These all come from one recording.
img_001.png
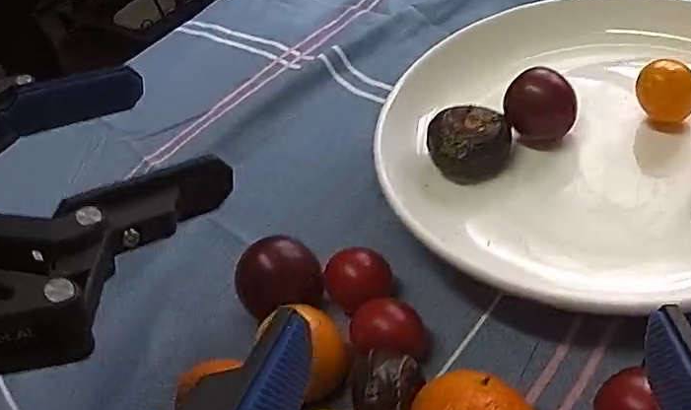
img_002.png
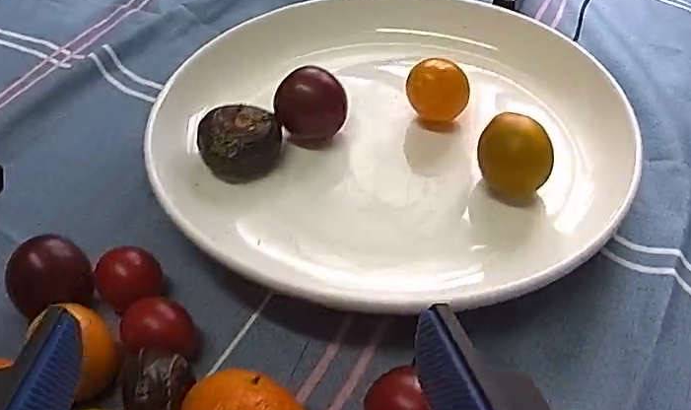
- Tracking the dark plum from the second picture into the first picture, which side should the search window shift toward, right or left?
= right
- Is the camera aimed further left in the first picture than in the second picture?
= yes
